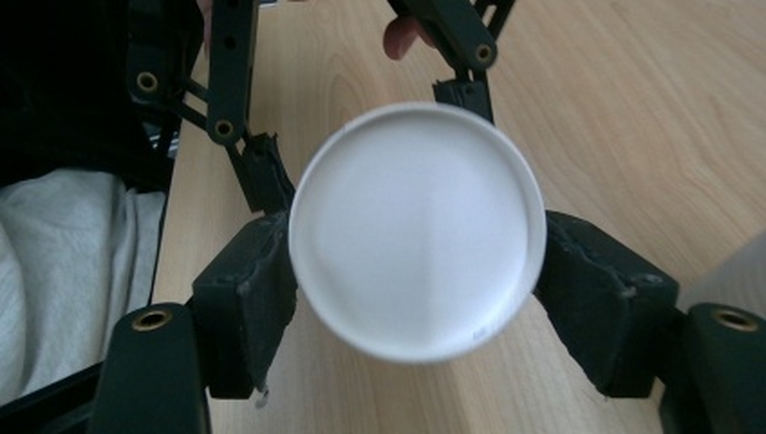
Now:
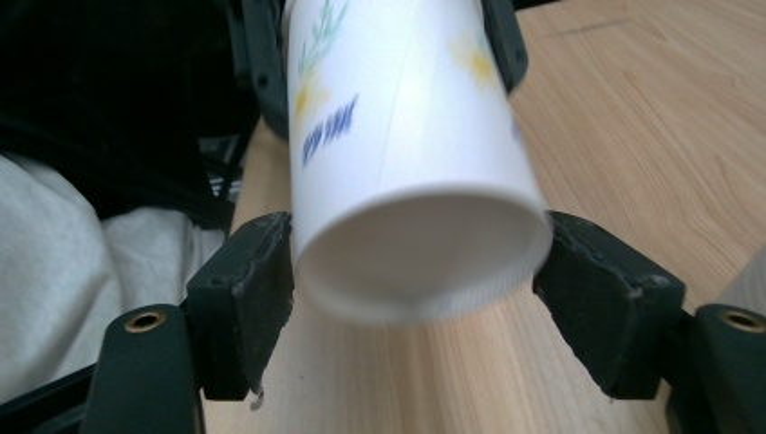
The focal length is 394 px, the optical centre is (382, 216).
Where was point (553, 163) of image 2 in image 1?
[536, 107]
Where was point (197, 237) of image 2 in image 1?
[131, 203]
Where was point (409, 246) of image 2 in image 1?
moved
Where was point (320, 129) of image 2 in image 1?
moved
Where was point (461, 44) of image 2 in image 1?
moved
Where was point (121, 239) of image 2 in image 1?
[28, 209]
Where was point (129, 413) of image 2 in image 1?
on the gripper
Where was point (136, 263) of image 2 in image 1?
[46, 237]
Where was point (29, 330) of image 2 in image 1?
out of view
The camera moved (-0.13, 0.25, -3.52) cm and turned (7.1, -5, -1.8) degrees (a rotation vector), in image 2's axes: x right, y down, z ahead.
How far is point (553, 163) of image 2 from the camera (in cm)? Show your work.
Match in image 1: (536, 107)
Lens distortion: small
With the camera's turn undone = (536, 107) rotated by (-7.1, 5, 1.8) degrees = (575, 160)
Parallax in x = 575 - 553 = 22 px
Pixels from centre = 575 - 382 = 193 px
Depth = (focal length × move right - pixels from centre × move ahead) / parallax = (394 × (-0.13) - 193 × (-3.52)) / 22 = (-51.22 - (-679.36)) / 22 = 628.14 / 22 = 28.6 cm
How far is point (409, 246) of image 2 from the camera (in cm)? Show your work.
Match in image 1: it moved, so can't triangulate
Depth by eye ≈ 9.2 cm
